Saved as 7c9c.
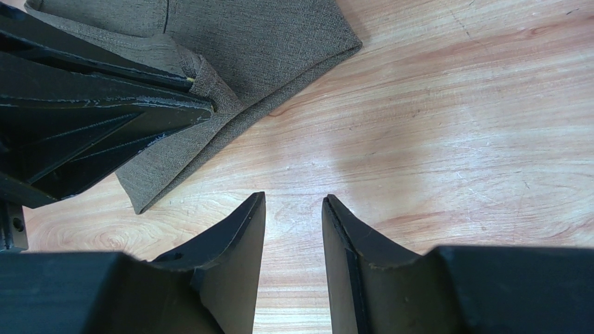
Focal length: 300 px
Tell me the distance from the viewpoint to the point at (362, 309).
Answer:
63 mm
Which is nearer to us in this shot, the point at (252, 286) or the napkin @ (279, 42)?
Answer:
the point at (252, 286)
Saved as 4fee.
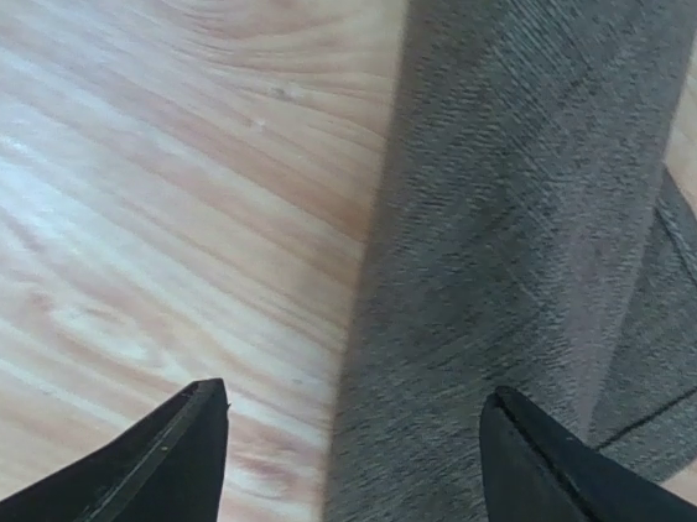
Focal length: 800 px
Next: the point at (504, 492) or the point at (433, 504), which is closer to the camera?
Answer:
the point at (504, 492)
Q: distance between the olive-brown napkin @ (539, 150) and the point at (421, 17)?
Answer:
36 mm
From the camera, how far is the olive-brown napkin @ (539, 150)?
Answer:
161 mm
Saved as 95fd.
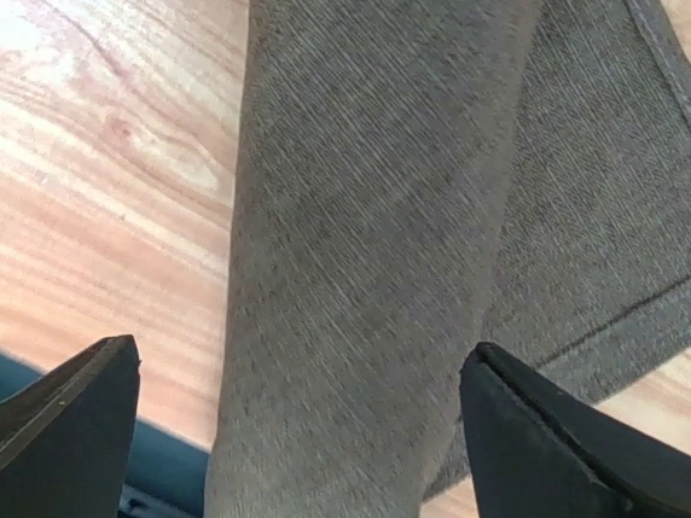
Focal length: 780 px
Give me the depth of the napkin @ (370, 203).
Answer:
167 mm
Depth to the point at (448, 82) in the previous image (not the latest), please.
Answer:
161 mm
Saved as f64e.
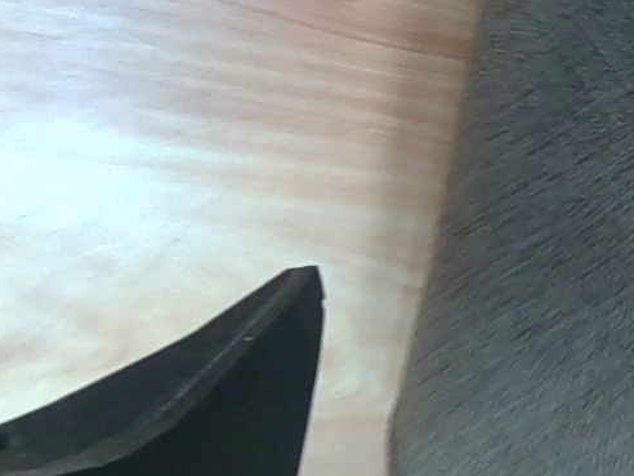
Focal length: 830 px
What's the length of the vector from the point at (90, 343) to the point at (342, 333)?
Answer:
59 mm
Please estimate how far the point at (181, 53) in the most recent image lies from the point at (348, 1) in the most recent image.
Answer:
37 mm
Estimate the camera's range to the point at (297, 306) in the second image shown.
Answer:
193 mm
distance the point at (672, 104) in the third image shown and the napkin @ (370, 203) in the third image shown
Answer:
85 mm
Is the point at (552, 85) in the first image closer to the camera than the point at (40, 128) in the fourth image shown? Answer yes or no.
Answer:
yes
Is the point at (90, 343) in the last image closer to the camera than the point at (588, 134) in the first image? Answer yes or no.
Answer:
no
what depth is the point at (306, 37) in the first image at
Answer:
187 mm
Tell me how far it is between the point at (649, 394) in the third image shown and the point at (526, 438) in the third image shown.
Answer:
137 mm
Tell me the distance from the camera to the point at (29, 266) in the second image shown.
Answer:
187 mm
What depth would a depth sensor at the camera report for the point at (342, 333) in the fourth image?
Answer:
207 mm
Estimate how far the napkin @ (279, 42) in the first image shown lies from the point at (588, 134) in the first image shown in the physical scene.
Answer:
174 mm
